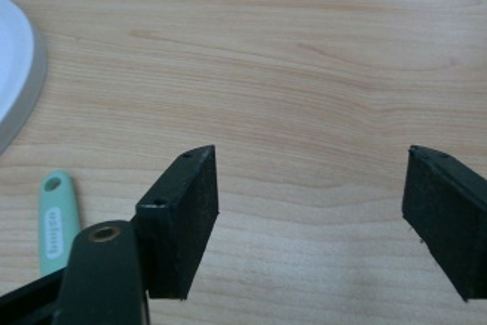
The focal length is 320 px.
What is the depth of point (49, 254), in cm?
13.8
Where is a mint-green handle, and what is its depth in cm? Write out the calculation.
Position in the image: (58, 215)
Opposite edges: (39, 223), (79, 223)
Apparent size = 79 - 39 = 40 px
True size ≈ 1.8 cm
Depth = focal length * true size / apparent size = 320 * 1.8 / 40 = 14.4 cm
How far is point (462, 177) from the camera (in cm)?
7.8
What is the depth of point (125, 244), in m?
0.062
